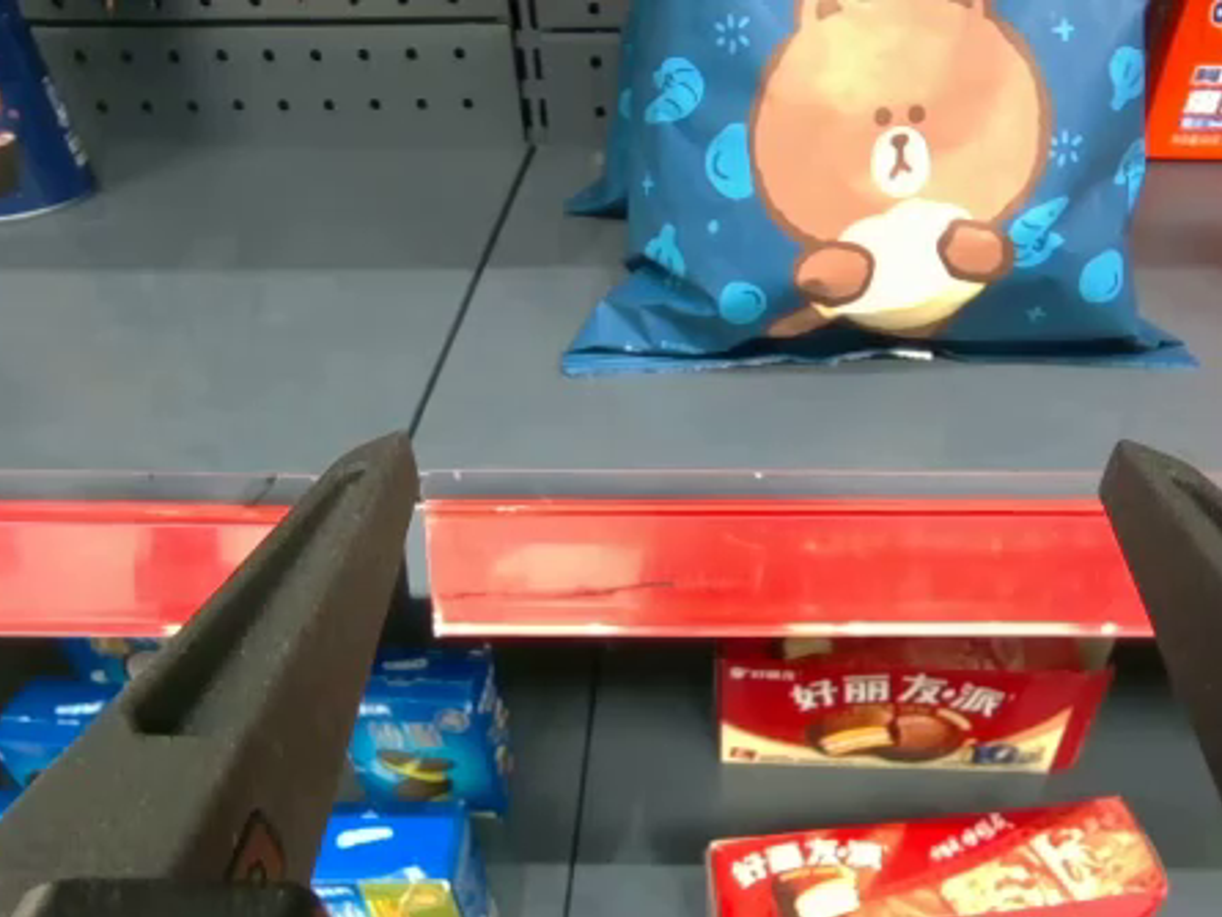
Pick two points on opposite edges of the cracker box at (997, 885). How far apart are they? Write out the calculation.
Real span ≈ 24.3 cm
Edge pixels: (712, 885), (1165, 885)
Span in the image = 1165 - 712 = 453 px
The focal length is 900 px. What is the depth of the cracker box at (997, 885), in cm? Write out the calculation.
Distance from the camera = focal length · real span / span in the image = 900 · 24.3 / 453 = 48.3 cm
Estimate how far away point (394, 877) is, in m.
0.465
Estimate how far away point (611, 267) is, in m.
0.371
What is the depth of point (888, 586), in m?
0.264
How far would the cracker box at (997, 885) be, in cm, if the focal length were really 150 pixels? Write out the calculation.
Distance from the camera = focal length · real span / span in the image = 150 · 24.3 / 453 = 8.0 cm
